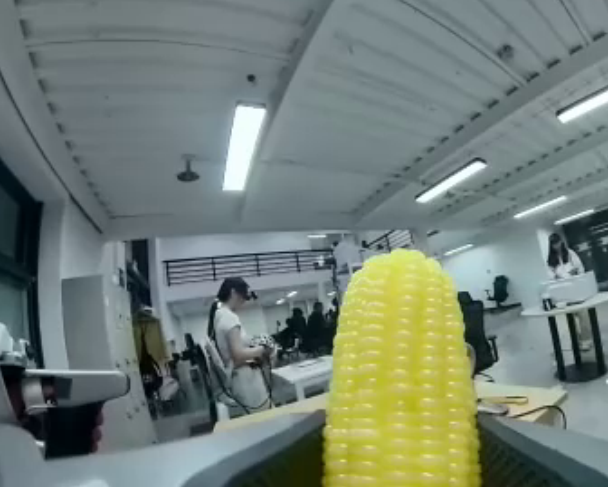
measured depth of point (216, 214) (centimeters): 407.4
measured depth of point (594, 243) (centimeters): 294.9
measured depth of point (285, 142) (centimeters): 274.1
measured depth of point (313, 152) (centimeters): 294.9
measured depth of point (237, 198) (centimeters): 371.6
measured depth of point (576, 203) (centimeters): 327.1
